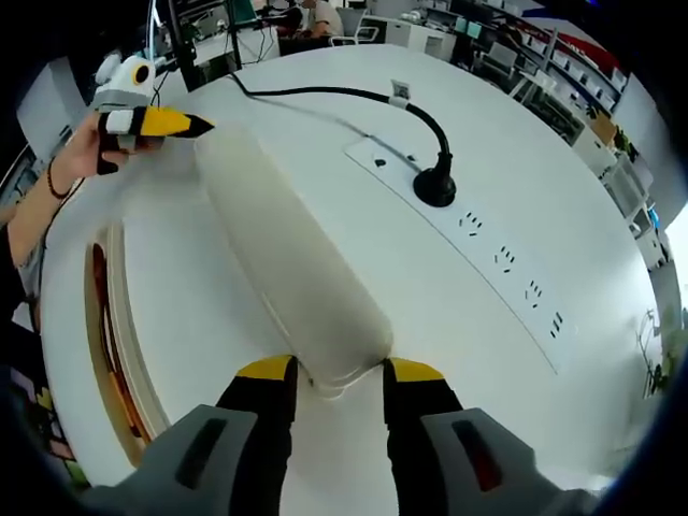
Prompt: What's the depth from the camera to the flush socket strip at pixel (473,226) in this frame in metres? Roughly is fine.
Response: 0.16

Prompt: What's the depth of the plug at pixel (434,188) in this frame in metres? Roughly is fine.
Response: 0.16

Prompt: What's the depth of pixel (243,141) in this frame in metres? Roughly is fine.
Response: 0.20

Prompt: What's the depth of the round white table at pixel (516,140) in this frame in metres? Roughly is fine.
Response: 0.24

